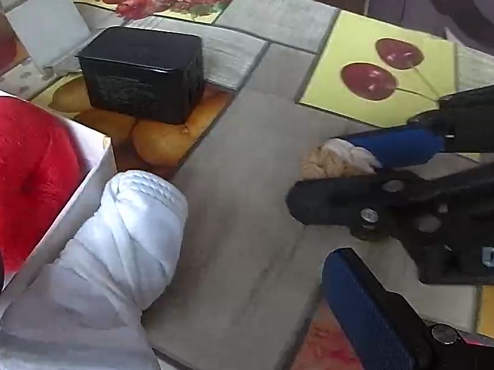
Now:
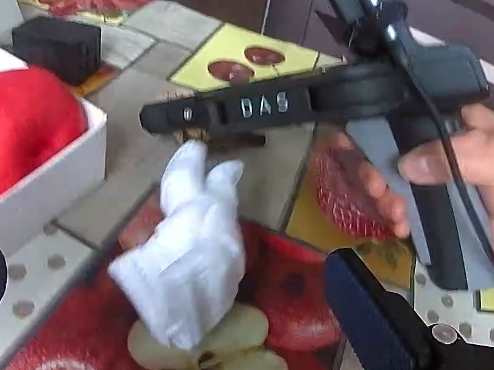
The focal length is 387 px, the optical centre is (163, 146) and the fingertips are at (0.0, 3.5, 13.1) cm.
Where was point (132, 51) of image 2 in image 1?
[240, 62]
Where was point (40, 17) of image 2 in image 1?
[111, 29]
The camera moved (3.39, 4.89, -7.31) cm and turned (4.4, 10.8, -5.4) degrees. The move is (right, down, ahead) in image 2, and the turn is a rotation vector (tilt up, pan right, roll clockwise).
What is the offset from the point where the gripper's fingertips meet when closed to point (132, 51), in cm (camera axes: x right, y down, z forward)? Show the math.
In image 1: (240, 62)
Lens distortion: small
Without the rotation = (240, 62) rotated by (-4.4, -10.8, 5.4) degrees = (172, 98)
Parallax in y = 98 − 51 = 47 px
Pixels from centre = 98 − 146 = -48 px
Depth = (focal length × move down − pixels from centre × move ahead) / parallax = (387 × 4.89 − (-48) × (-7.31)) / 47 = (1892.43 − 350.88) / 47 = 1541.55 / 47 = 32.8 cm
Right of the camera ≈ -2.6 cm
Down from the camera ≈ -8.2 cm
Offset = (right, down, depth) − fingertips = (-2.6, -8.2, 32.8) − (0.0, 3.5, 13.1) = (-2.6, -11.7, 19.7) cm
Would the fingertips close on that exact spot? no
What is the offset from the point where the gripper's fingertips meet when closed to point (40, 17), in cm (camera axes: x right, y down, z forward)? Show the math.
In image 1: (111, 29)
Lens distortion: too large to triangulate
Depth ≈ 29.7 cm
Right of the camera ≈ -10.2 cm
Down from the camera ≈ -10.7 cm
Offset = (right, down, depth) − fingertips = (-10.2, -10.7, 29.7) − (0.0, 3.5, 13.1) = (-10.2, -14.2, 16.6) cm
Would the fingertips close on that exact spot? no
